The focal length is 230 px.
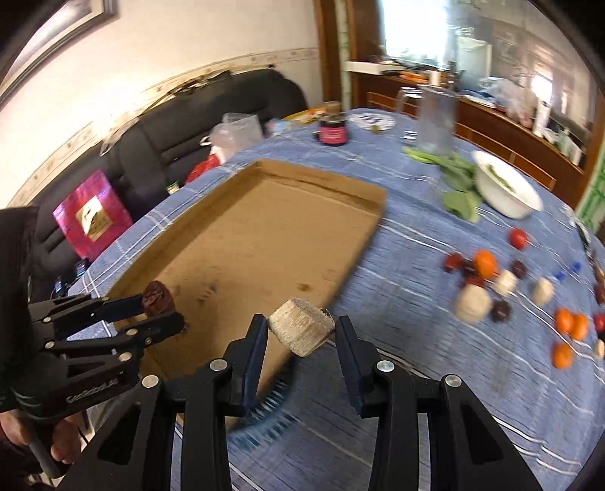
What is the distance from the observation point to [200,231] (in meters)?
0.29

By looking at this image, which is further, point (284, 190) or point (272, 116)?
point (272, 116)

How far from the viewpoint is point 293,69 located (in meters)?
1.15

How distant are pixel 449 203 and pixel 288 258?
250 mm

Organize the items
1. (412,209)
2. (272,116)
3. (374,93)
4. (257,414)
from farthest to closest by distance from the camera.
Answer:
(272,116) > (374,93) > (412,209) > (257,414)

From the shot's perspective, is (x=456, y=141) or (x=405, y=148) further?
(x=456, y=141)

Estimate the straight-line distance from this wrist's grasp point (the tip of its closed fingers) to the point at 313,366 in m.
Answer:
0.07

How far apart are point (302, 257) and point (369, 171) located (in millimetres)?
209

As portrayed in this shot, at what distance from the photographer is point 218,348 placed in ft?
0.63

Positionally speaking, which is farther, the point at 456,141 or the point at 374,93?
the point at 374,93

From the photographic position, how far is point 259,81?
3.181 ft

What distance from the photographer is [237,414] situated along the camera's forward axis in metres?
0.06

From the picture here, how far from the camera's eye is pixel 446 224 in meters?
0.26

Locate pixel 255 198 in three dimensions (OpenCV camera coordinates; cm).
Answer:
(-6.4, -9.1, 32.8)

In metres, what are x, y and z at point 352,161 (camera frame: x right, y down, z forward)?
(0.095, -0.176, 0.376)

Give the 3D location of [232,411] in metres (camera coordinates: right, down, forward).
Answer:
(-0.022, 0.051, 0.063)

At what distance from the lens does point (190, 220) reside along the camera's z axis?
0.28 m

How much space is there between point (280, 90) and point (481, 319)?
1368 millimetres

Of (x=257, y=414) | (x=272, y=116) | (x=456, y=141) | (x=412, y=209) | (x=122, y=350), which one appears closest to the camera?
(x=122, y=350)

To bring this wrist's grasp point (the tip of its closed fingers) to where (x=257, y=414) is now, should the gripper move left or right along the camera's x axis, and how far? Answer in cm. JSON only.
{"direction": "left", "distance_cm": 3.4}

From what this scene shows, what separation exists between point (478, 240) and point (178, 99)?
1284mm

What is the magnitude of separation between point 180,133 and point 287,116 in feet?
1.90

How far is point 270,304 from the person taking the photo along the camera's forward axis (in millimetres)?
217

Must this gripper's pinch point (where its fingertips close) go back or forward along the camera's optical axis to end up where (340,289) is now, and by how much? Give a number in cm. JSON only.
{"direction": "forward", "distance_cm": 9.5}

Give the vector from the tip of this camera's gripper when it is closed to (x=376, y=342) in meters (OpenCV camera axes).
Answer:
(0.066, 0.035, 0.056)

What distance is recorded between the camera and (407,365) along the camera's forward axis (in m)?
0.17

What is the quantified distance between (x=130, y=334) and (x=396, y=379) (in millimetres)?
144
